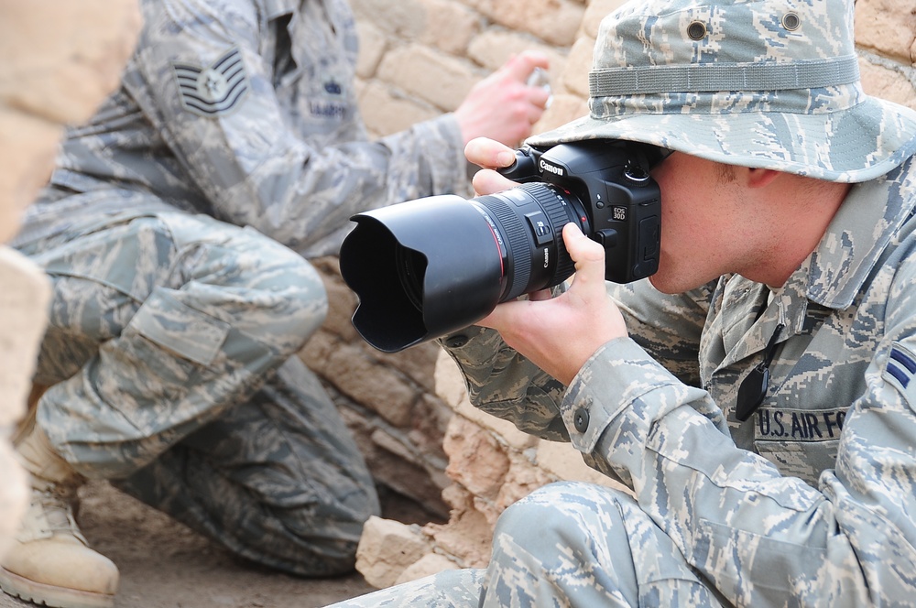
Camera distance of pixel 692,59? Use m. Round it.
Answer: Along the camera's viewing axis, pixel 692,59 is 1.22 metres out.
How far away from the viewer does pixel 755,9 sit? Use m. Round it.
Answer: The distance from the camera to pixel 755,9 is 1.20 metres.
Could you tell me how far apart pixel 755,9 and the black dslr camera at 499,241 really are? Use m. Round it.
Answer: Straight-line distance, pixel 755,9 to the black dslr camera at 499,241: 0.27 metres.
I want to know how far the lens focus ring at 512,244 is from the camera. Use m. Round it.
Answer: The range from the camera to the lens focus ring at 512,244 is 1.19 metres.
Please tell me the depth of the black dslr camera at 499,241 as seen from the camera. Use m. Round it.
Answer: The camera's distance to the black dslr camera at 499,241 comes out to 1.18 metres.
